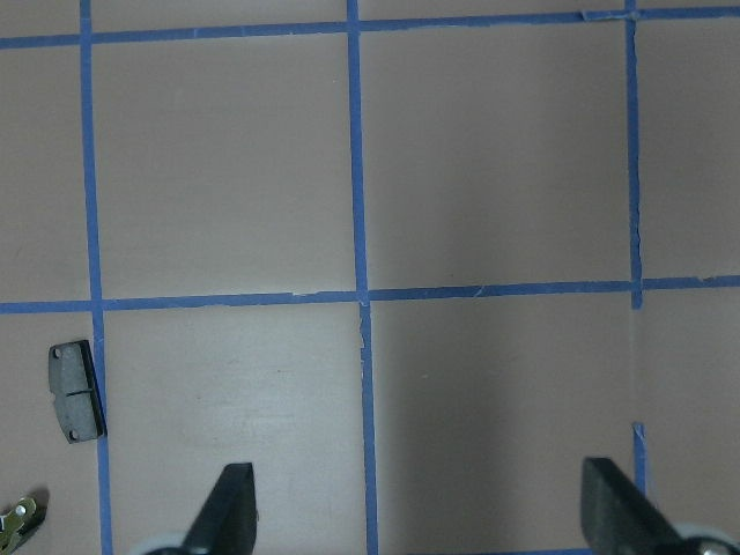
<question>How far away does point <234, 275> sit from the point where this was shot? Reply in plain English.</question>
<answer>The camera is 18.9 inches from point <234, 275>.</answer>
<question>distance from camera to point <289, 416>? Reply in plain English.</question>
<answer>About 19.0 inches from the camera.</answer>
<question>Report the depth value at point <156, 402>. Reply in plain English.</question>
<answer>Around 19.0 inches.</answer>
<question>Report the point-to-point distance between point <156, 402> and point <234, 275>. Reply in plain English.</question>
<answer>It's about 5.3 inches.</answer>
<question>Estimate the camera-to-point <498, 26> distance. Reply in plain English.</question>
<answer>18.7 inches or so.</answer>
